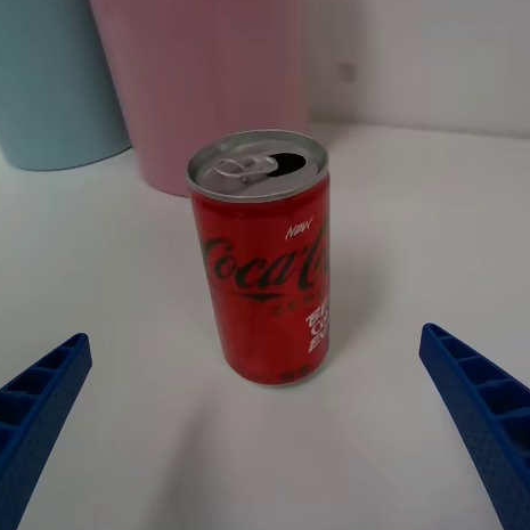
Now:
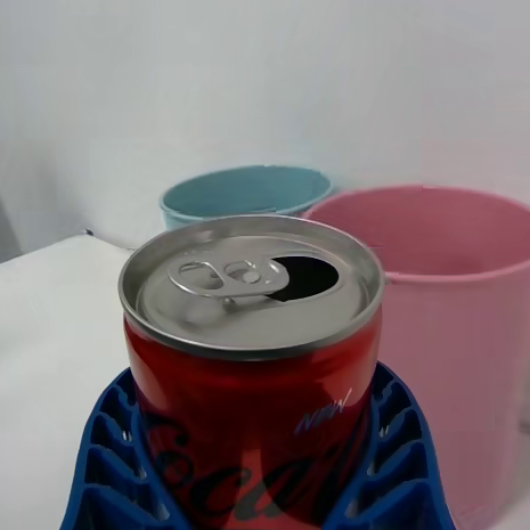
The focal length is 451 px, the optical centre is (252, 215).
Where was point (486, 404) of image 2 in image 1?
[259, 11]
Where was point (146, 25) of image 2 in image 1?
out of view
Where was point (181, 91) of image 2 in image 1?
out of view
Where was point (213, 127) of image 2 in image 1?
out of view
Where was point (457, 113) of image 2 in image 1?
out of view
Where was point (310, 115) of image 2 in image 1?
out of view
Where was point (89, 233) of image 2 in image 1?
out of view
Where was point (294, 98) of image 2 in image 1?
out of view
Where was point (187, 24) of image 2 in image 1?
out of view
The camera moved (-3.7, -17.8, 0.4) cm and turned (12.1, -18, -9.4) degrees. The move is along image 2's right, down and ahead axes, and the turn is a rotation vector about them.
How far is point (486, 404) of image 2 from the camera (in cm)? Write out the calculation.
In image 1: (259, 11)
Lens distortion: small
Corrected for the turn = (259, 11) rotated by (-12.1, 18, 9.4) degrees = (427, 124)
Shift in y = 124 − 404 = -280 px
Pixels from centre = 124 − 215 = -91 px
Depth = (focal length × move down − pixels from centre × move ahead) / shift = (451 × (-17.8) − (-91) × 0.4) / (-280) = (-8027.8 − (-36.4)) / (-280) = -7991.4 / (-280) = 28.5 cm
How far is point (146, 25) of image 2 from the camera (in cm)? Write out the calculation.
In image 1: out of view, so can't triangulate
Depth by eye ≈ 61.0 cm
